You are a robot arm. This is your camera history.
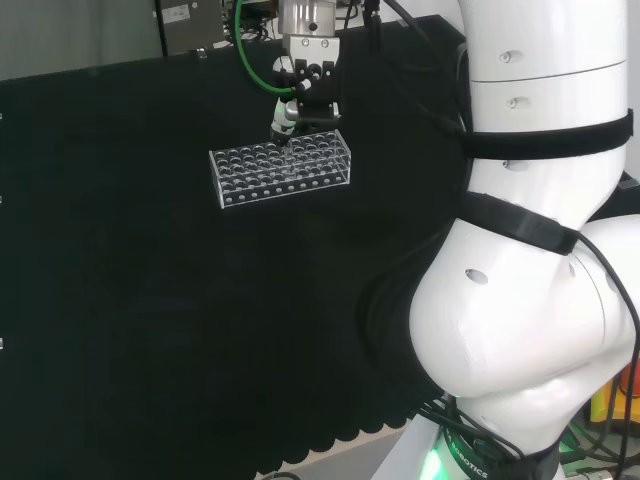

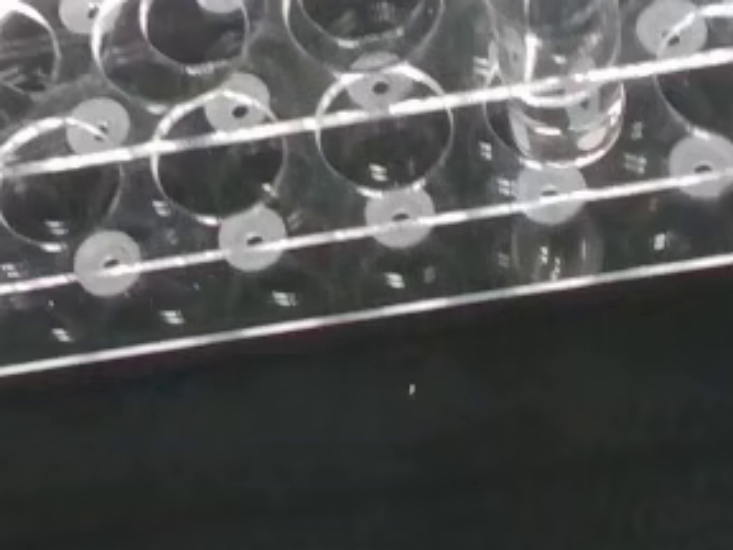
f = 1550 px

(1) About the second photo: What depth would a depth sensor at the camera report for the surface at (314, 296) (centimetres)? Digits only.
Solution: 24.9
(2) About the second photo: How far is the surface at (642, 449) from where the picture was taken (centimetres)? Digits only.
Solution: 23.6
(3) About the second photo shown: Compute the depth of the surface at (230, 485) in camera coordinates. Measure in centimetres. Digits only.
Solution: 23.9
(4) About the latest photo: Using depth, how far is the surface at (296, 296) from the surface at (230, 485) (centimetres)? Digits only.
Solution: 3.2
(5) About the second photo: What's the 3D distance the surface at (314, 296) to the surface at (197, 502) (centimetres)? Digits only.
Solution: 3.7
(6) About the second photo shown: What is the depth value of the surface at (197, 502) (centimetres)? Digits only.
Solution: 23.9
